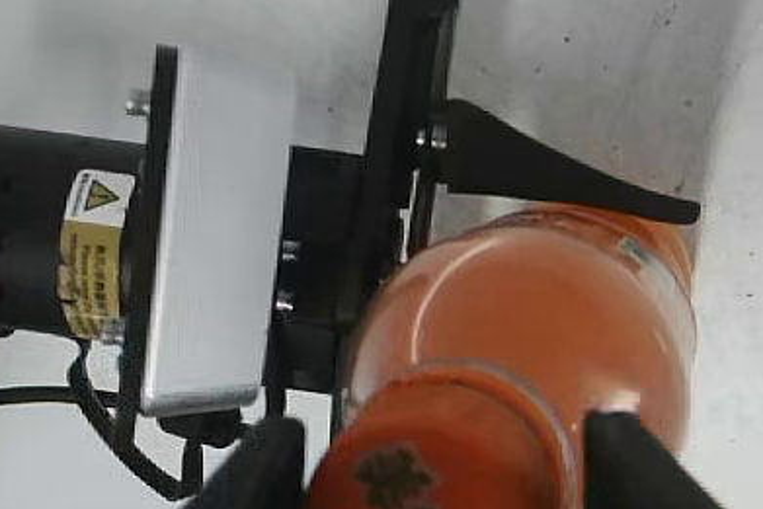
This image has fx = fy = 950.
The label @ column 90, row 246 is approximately 0.016 m in width.
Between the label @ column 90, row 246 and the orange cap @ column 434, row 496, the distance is 0.172 m.
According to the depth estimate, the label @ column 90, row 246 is 0.249 m from the camera.
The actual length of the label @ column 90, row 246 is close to 0.046 m.
